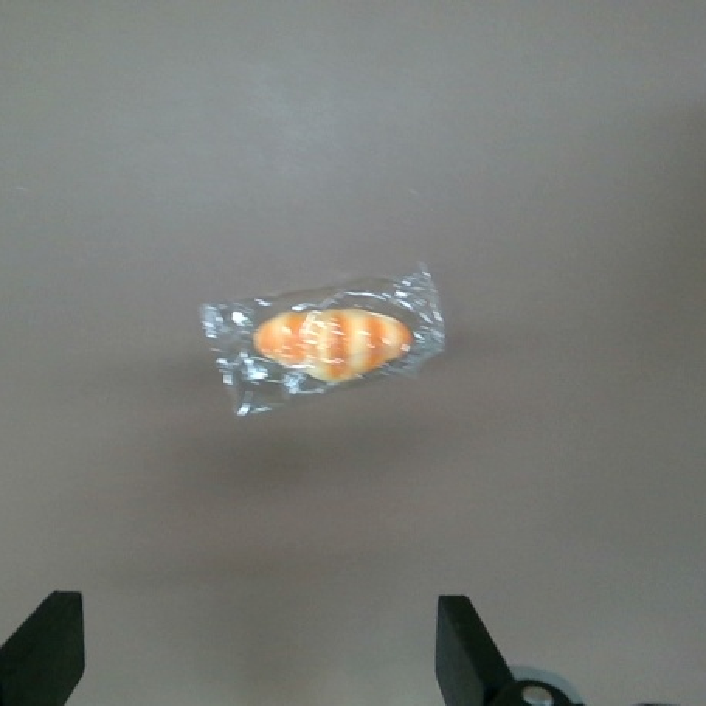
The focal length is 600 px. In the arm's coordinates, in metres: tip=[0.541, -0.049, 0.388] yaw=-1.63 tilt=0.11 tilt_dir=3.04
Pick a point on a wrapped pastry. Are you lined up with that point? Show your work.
Wrapped pastry: pixel (331, 342)
Where the gripper would land: (285, 319)
Error right in the picture ≈ 0.039 m
Error up in the picture ≈ -0.019 m
Picture right, in the arm's axes = (cos(yaw), sin(yaw)) = (cos(-1.63), sin(-1.63)) = (-0.059, -0.998)
Picture up, in the arm's axes = (-sin(yaw), cos(yaw)) = (0.998, -0.059)
Move = error right · picture right + error up · picture up = 0.039 · (-0.059, -0.998) + (-0.019) · (0.998, -0.059) = (-0.021, -0.038) m
Target = tip + move = (0.541, -0.049) + (-0.021, -0.038) = (0.520, -0.087) m
Length of the move = √((-0.021)² + (-0.038)²) = 0.043 m
Lined up (within 0.02 m)? 0.043 ≥ 0.02, so no
